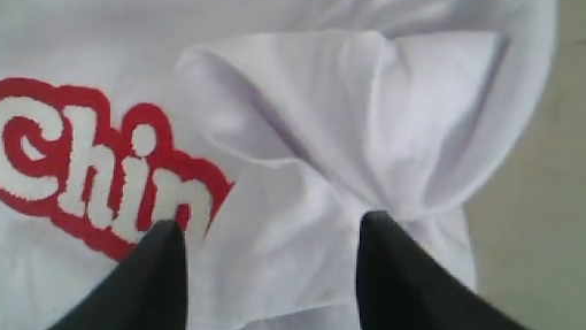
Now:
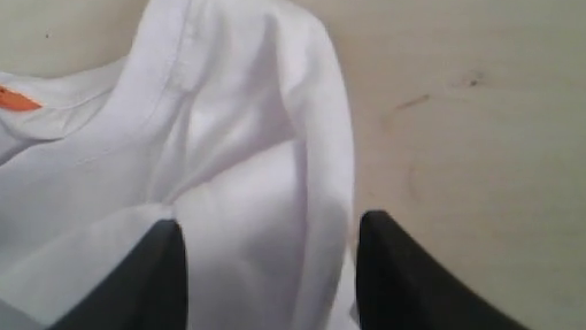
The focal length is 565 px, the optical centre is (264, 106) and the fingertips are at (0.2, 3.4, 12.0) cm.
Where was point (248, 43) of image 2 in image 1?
out of view
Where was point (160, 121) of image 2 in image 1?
out of view
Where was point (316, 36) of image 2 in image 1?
out of view
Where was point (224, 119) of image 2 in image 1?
out of view
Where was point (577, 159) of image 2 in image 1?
out of view
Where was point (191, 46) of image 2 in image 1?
out of view
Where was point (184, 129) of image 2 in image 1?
out of view
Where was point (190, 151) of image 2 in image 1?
[369, 10]
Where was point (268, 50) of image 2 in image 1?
out of view
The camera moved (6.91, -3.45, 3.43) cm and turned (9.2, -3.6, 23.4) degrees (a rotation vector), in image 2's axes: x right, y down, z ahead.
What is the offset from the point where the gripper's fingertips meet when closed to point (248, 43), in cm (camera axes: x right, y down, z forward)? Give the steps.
In image 1: out of view, so can't triangulate
Estimated depth ≈ 16.4 cm
Right of the camera = (x - centre x) · depth / focal length = (248 - 264) · 16.4 / 565 = -0.5 cm
Down from the camera = (y - centre y) · depth / focal length = (43 - 106) · 16.4 / 565 = -1.8 cm
Offset = (right, down, depth) - fingertips = (-0.5, -1.8, 16.4) - (0.2, 3.4, 12.0) = (-0.7, -5.2, 4.4) cm
Would the fingertips close on that exact spot? no
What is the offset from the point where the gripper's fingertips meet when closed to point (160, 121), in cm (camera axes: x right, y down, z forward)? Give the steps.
In image 1: out of view, so can't triangulate
Estimated depth ≈ 20.7 cm
Right of the camera = (x - centre x) · depth / focal length = (160 - 264) · 20.7 / 565 = -3.8 cm
Down from the camera = (y - centre y) · depth / focal length = (121 - 106) · 20.7 / 565 = 0.5 cm
Offset = (right, down, depth) - fingertips = (-3.8, 0.5, 20.7) - (0.2, 3.4, 12.0) = (-4.0, -2.9, 8.7) cm
Would the fingertips close on that exact spot? no
